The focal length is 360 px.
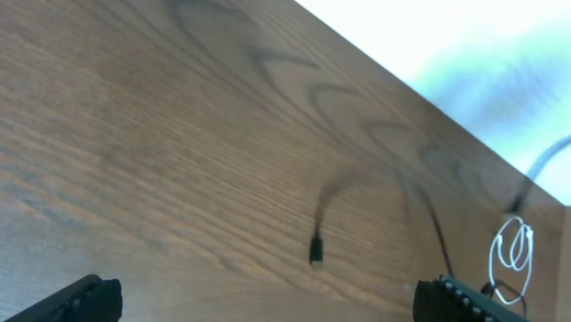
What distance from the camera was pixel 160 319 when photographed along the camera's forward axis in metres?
0.346

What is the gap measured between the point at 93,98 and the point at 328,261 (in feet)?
1.104

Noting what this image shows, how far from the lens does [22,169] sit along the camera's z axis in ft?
0.963

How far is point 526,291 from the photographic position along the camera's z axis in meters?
0.759

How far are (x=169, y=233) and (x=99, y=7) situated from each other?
0.762 ft

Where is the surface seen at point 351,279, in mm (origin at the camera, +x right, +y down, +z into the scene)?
(91, 163, 490)

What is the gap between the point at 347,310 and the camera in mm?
482

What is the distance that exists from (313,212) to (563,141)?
48.5cm

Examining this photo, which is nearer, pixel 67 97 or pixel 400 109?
pixel 67 97

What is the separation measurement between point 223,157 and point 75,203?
0.154 m

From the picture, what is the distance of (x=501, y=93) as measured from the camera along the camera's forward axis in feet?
1.820

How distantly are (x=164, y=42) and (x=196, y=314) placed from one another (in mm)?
289

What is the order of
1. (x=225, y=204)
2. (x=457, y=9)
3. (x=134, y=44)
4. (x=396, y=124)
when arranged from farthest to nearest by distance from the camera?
1. (x=396, y=124)
2. (x=457, y=9)
3. (x=225, y=204)
4. (x=134, y=44)

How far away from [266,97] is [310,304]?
0.873ft

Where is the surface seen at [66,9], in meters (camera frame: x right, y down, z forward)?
(-0.203, -0.141, 0.324)

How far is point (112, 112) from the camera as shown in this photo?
1.109ft

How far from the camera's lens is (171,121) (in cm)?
37.0

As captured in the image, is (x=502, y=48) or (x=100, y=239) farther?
(x=502, y=48)

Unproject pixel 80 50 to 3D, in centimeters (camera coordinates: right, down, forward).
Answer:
(-19.2, -10.4, 32.7)

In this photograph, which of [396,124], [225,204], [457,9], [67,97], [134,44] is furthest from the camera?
[396,124]

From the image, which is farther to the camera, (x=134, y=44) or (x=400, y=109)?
(x=400, y=109)

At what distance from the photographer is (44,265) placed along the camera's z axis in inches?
11.65

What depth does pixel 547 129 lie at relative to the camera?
60.8 cm
